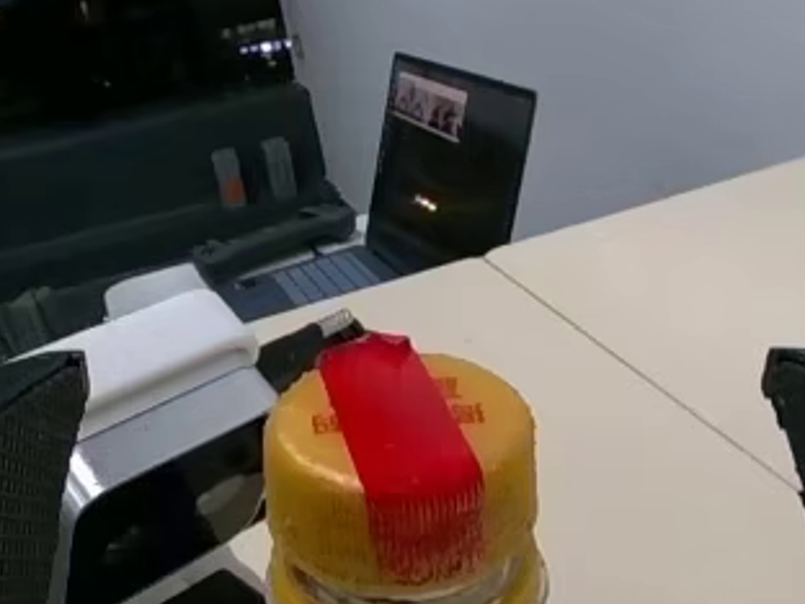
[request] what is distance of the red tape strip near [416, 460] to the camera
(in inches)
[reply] Maybe 3.6 inches.
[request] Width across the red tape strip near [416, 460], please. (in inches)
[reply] About 0.4 inches.
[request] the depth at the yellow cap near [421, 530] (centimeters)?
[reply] Roughly 9.0 centimeters from the viewpoint.
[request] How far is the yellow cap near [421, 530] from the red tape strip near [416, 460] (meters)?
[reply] Just about 0.006 meters.
